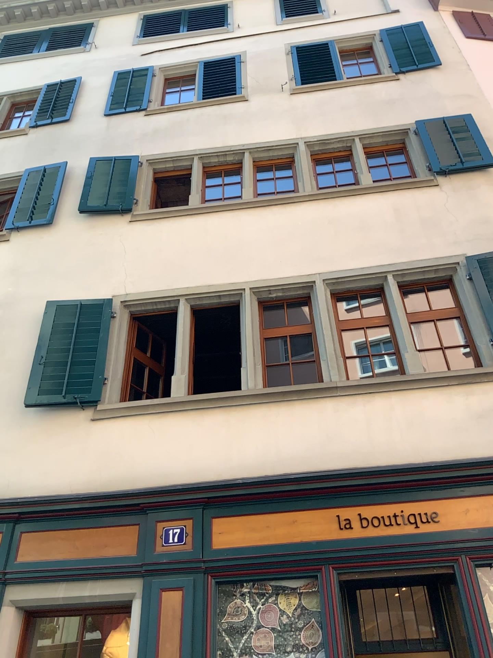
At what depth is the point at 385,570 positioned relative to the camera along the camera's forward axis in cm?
427

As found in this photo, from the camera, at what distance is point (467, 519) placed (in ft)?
14.3

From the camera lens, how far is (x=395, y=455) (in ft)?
15.5

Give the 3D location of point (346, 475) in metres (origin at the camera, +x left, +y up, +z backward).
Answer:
(-0.84, -1.25, -4.65)

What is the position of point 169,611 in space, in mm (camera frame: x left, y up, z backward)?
(610, -2219, -4293)

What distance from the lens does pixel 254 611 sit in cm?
439

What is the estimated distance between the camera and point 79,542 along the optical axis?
15.6 feet

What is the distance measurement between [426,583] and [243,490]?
159 centimetres

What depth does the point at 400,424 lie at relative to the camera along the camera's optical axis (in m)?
4.92

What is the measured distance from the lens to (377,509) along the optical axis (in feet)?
14.7

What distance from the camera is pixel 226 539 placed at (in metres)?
4.54

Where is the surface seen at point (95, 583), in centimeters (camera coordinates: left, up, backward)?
(125, -210, -452)

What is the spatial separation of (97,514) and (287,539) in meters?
1.67

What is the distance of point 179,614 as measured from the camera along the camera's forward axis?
4285 millimetres
